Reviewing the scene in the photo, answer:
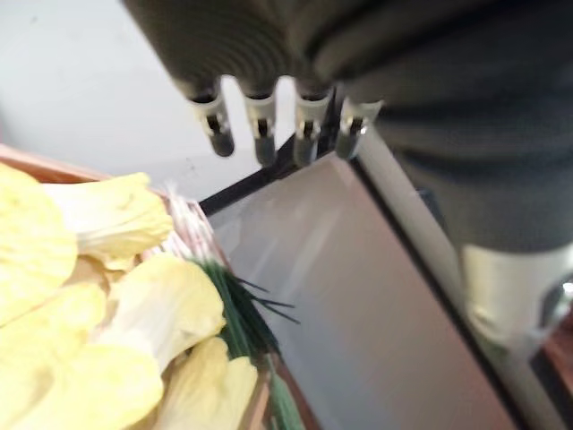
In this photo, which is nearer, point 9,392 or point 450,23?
point 450,23

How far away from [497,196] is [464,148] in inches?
0.73

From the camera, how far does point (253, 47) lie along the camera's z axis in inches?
2.88

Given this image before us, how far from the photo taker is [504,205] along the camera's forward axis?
0.074 meters

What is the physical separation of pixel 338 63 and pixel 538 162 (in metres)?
0.052

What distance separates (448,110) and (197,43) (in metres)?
0.066

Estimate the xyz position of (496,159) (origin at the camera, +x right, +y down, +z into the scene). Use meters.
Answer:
(0.048, -0.015, 0.064)

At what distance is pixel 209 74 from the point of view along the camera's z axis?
0.285ft

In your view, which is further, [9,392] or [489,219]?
[9,392]

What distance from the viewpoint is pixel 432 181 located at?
3.24 inches

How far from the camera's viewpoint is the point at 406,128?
0.072 metres

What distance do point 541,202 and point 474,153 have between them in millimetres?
24

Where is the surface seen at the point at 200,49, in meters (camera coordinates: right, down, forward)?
(-0.026, -0.048, 0.075)

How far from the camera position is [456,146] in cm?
6.7

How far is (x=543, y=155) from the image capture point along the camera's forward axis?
0.061 meters

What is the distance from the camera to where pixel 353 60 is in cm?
6.2

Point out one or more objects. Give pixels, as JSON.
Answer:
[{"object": "cabbages", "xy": [106, 340]}]

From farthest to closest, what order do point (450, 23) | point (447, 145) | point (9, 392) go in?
1. point (9, 392)
2. point (447, 145)
3. point (450, 23)
